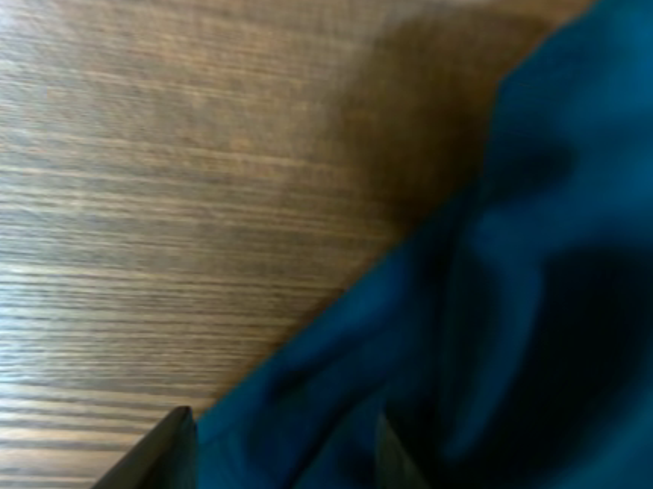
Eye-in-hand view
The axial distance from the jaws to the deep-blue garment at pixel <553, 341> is 42 millimeters.
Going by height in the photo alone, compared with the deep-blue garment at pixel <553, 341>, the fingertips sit lower.
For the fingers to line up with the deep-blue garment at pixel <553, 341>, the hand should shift 74 millimeters right.
